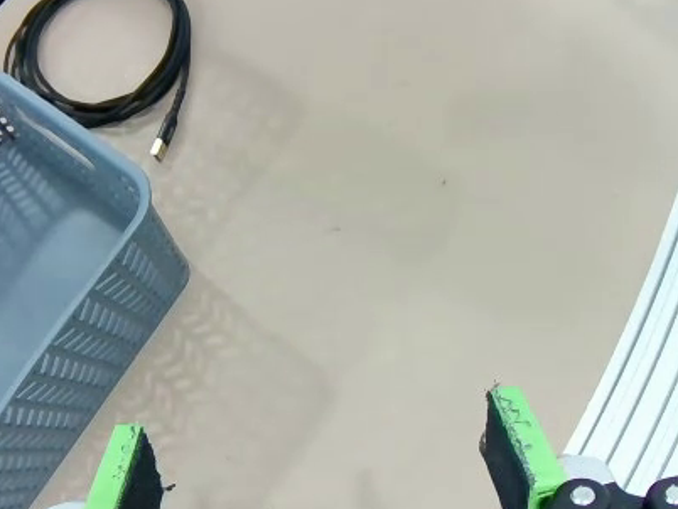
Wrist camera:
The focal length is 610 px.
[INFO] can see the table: 1
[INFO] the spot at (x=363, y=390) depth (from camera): 15.1 inches
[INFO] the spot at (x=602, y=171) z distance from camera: 16.7 inches
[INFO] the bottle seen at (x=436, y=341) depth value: can't see any bottle
